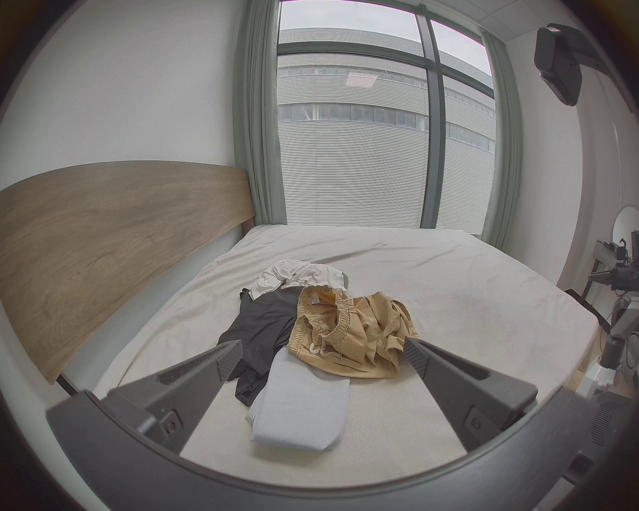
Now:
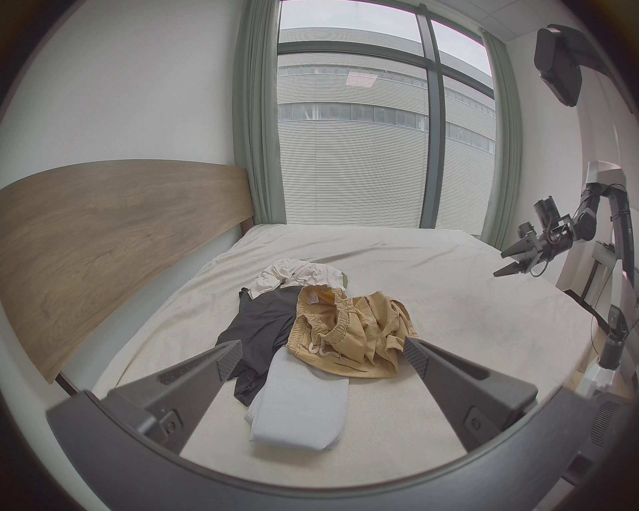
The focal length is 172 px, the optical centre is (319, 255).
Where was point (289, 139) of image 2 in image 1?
[289, 140]
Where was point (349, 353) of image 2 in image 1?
[350, 354]
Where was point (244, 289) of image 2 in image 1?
[244, 290]
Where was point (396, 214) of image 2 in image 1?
[396, 214]
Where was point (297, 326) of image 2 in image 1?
[298, 327]
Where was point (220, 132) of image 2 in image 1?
[220, 133]
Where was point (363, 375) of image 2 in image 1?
[364, 375]
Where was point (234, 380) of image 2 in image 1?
[235, 381]
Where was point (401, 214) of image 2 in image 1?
[401, 214]
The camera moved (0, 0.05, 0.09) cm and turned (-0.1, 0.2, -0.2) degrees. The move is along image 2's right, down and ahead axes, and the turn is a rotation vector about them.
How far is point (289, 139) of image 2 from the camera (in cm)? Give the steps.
Same point in image 1: (289, 140)
Lens distortion: too large to triangulate
Estimated depth ≈ 126.6 cm
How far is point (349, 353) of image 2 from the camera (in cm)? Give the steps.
Same point in image 1: (350, 354)
Lens distortion: too large to triangulate
Estimated depth ≈ 32.4 cm
